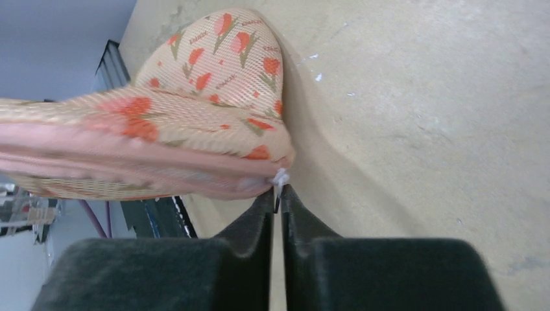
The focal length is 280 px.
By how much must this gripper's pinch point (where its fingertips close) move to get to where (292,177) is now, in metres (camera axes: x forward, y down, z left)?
(0.102, 0.000, -0.012)

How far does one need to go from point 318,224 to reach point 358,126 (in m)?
0.142

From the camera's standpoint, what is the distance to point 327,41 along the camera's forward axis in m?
0.242

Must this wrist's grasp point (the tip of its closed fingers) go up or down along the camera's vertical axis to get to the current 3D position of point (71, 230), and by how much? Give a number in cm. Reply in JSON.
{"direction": "down", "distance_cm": 14.7}

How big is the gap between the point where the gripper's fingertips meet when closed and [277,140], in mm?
26

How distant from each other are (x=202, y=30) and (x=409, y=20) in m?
0.199

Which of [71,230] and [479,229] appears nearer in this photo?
[479,229]

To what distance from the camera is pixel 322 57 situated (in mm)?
244

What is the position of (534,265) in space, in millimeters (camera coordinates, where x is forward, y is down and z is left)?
(143, 55, -132)

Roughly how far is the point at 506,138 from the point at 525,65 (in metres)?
0.042

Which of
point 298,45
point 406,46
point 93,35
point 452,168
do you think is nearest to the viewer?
point 452,168

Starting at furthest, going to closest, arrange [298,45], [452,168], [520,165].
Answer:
1. [298,45]
2. [452,168]
3. [520,165]

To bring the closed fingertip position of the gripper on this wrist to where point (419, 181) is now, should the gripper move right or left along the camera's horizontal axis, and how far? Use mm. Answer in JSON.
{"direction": "right", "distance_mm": 93}

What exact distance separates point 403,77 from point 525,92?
6.9 centimetres

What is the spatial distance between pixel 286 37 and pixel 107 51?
20.67 inches

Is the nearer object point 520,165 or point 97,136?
point 97,136

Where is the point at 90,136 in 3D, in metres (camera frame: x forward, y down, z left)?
(0.117, -0.010, 0.080)

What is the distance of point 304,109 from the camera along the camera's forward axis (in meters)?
0.251

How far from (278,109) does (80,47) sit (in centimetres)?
59.4

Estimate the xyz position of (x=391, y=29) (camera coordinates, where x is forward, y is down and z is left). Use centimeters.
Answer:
(20.7, -9.7, -8.3)

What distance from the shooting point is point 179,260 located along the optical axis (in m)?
0.033

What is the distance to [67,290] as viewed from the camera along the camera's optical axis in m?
0.031

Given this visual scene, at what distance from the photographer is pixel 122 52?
0.566 m

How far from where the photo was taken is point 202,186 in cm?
13.4

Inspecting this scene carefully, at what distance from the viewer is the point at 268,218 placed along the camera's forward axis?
9.9 cm

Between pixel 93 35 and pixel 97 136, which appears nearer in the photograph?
pixel 97 136

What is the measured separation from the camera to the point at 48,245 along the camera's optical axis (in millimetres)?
768
